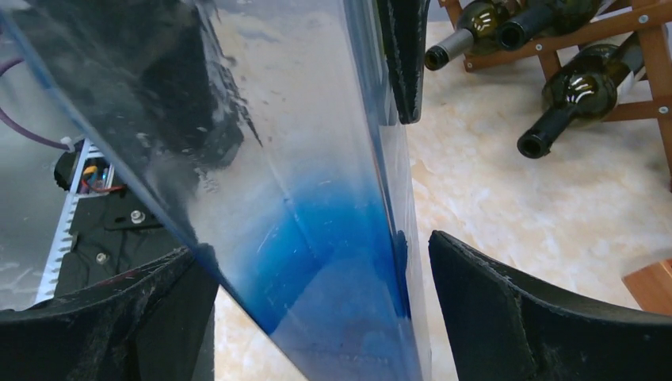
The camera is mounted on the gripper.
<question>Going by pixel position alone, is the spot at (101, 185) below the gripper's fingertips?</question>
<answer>No.</answer>
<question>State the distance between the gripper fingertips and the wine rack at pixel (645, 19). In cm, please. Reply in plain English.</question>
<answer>Approximately 42.5 cm.</answer>
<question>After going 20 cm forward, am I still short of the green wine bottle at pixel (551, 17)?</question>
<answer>yes</answer>
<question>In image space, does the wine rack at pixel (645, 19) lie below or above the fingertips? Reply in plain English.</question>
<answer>In the picture, the wine rack at pixel (645, 19) is above the fingertips.</answer>
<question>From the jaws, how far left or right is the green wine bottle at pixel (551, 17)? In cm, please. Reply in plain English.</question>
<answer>Should be 22.4 cm right.</answer>
